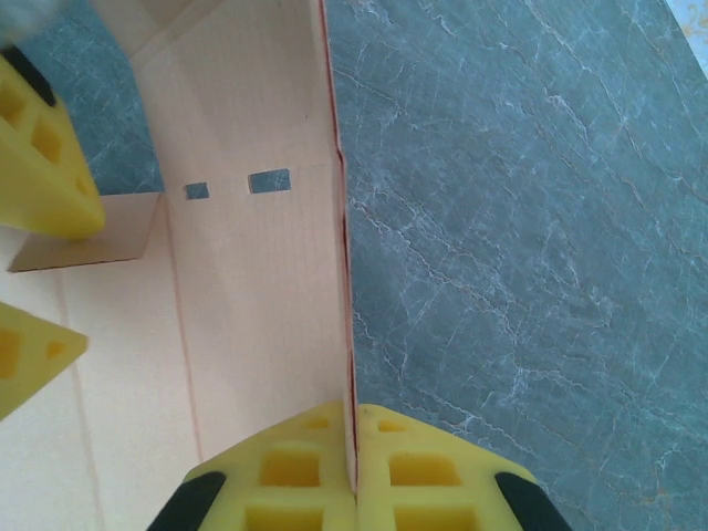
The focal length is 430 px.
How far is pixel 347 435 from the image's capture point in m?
0.075

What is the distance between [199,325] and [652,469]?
12.71 inches

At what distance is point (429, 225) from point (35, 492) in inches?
8.51

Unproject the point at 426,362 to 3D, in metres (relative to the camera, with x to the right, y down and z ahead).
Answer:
(0.038, 0.056, 0.242)

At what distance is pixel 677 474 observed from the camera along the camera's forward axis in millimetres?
309

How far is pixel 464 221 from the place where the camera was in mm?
257

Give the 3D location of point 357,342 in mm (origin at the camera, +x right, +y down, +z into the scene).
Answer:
(0, 42, 228)

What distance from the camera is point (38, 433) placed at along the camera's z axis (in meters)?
0.166

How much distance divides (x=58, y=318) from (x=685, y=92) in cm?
44.2

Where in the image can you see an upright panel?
(260, 288)

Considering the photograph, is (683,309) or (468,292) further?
(683,309)

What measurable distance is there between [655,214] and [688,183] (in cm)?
4.8

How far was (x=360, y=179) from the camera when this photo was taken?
23.4 cm

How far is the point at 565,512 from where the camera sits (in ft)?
0.887

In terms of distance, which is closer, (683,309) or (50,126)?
(50,126)

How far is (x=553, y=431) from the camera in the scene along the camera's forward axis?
0.271 metres

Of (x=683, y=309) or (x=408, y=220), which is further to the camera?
(x=683, y=309)

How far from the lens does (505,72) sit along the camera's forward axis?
276 millimetres
